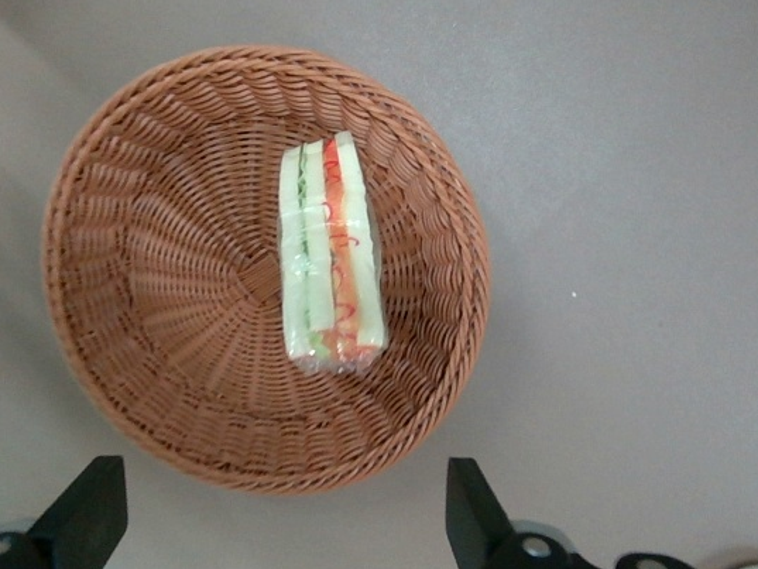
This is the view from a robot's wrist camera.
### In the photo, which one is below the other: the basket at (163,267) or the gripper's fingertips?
In the photo, the gripper's fingertips are below the basket at (163,267).

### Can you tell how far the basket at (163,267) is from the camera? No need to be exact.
Close to 396 mm.

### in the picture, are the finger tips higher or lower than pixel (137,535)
The finger tips are higher in the picture.

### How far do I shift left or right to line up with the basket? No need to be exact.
Around 108 mm to the left.

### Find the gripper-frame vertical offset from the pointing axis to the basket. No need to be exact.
Roughly 29 mm up.

